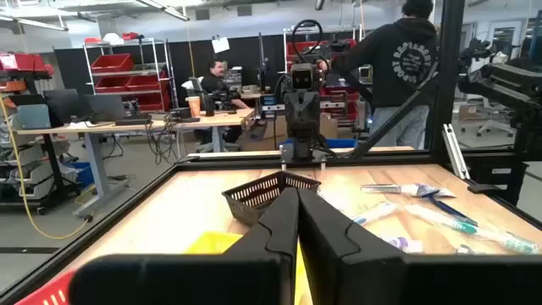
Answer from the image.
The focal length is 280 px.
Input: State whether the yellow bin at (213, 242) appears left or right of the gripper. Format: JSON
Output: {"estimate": "left"}
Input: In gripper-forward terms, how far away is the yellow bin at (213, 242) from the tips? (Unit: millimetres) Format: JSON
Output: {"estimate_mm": 219}
